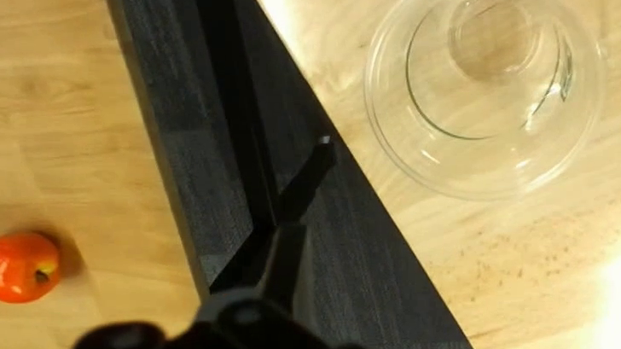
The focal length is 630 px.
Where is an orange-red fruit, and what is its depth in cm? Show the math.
Position in the image: (19, 269)
Opposite edges: (16, 231), (16, 304)
Size in pixels = 304 − 231 = 73 px
Physical size ≈ 7.6 cm
Depth = focal length × physical size / size in pixels = 630 × 7.6 / 73 = 65.6 cm
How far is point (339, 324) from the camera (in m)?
1.609
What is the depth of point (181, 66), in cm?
136.7
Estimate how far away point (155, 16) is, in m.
1.325
